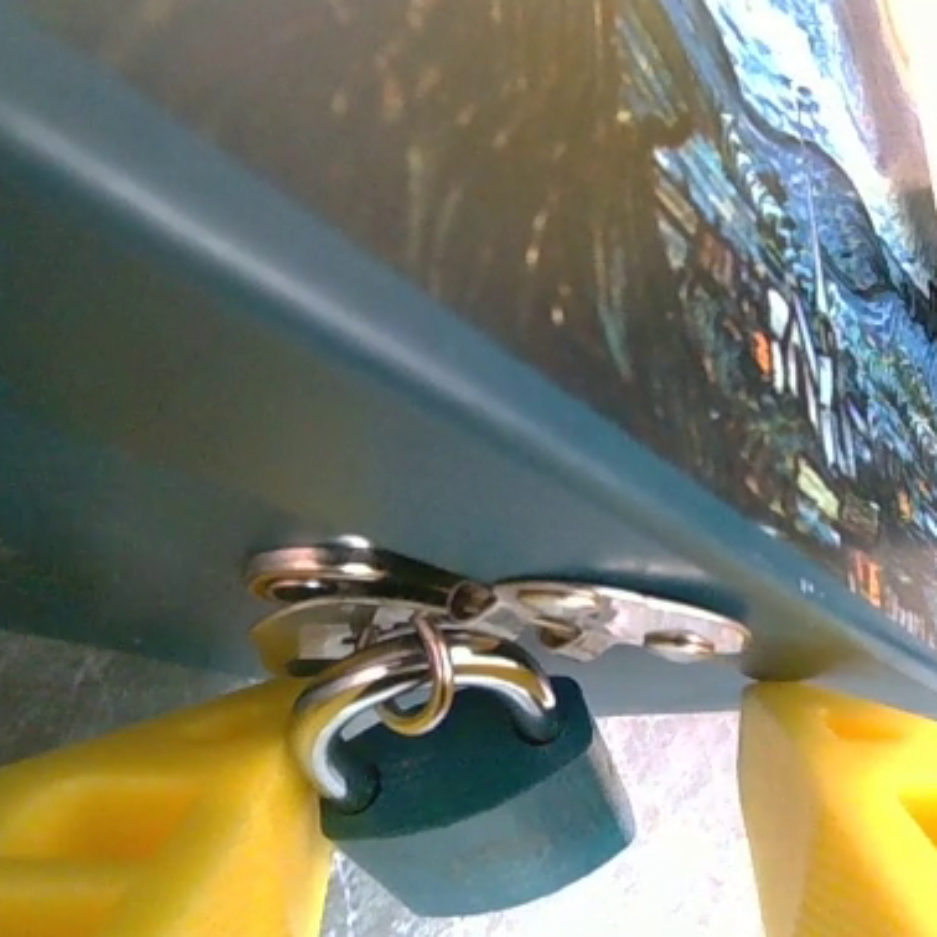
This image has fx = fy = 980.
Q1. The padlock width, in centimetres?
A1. Approximately 2.5 centimeters.

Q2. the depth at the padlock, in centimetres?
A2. Approximately 8.1 centimeters.

